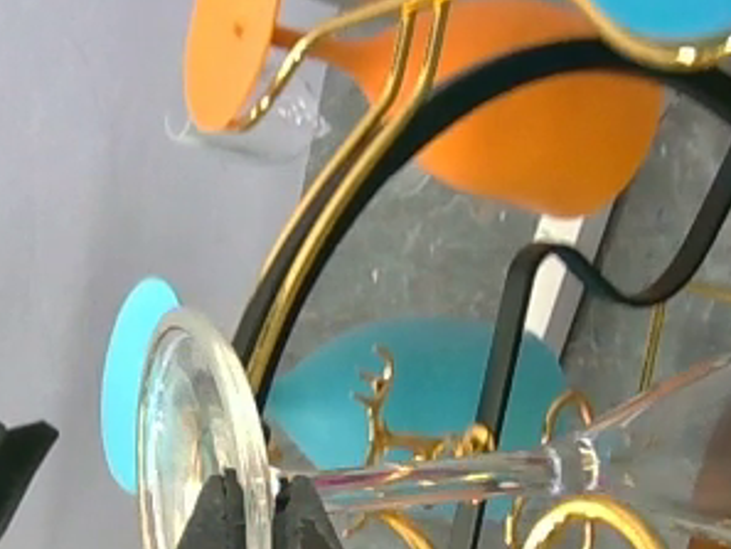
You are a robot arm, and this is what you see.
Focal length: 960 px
Prompt: What's the camera depth reading for point (237, 345) in mm? No need to be exact. Answer in JSON.
Response: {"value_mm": 239}

Prompt: What's the camera depth reading for point (114, 267) in mm? No need to be exact. Answer in JSON.
Response: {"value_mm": 861}

Prompt: What's the camera depth reading for point (262, 375) in mm? No need to be exact. Answer in JSON.
Response: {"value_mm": 236}

Prompt: What's the camera depth reading for point (611, 195) in mm? No need to be exact. Answer in JSON.
Response: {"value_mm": 405}

Prompt: What's the camera depth reading for point (168, 158) in mm? No need to be exact. Answer in JSON.
Response: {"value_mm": 870}

